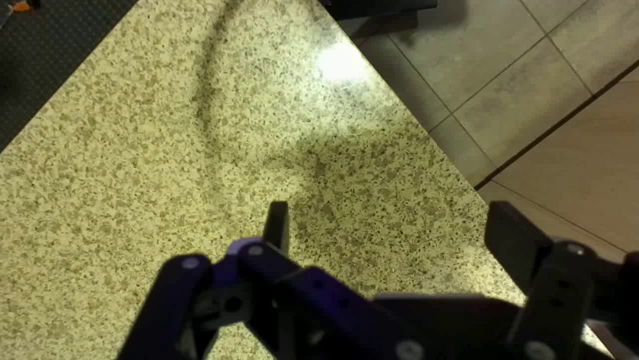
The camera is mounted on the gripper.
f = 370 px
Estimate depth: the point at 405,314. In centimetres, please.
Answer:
I'd say 9.0 centimetres.
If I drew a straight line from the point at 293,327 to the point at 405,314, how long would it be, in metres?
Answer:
Estimated: 0.030 metres.
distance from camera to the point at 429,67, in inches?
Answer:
I'd estimate 46.1 inches.
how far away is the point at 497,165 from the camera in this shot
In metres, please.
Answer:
Its depth is about 1.212 metres.
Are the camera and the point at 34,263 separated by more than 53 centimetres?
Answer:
no
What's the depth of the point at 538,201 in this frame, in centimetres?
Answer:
I'd say 87.8 centimetres.
